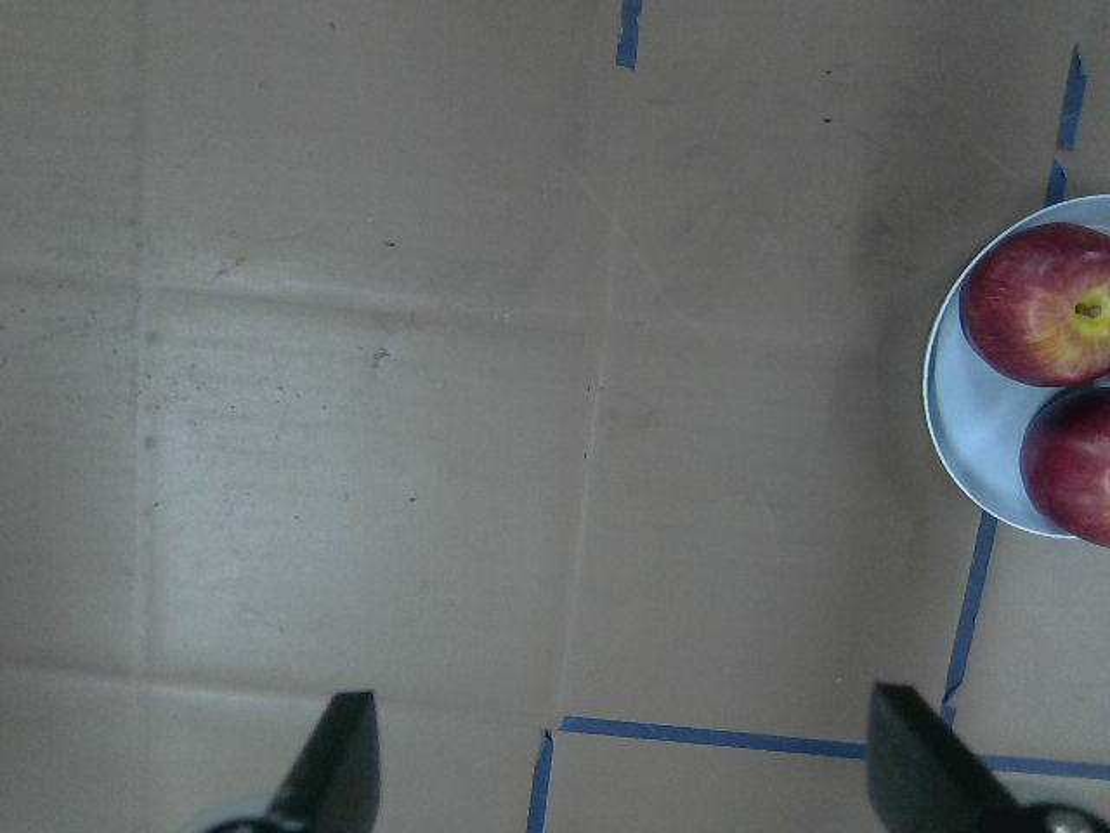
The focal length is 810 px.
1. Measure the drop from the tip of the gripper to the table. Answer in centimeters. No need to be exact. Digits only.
29
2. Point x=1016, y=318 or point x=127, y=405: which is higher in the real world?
point x=1016, y=318
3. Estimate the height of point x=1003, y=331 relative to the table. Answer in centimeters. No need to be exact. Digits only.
6
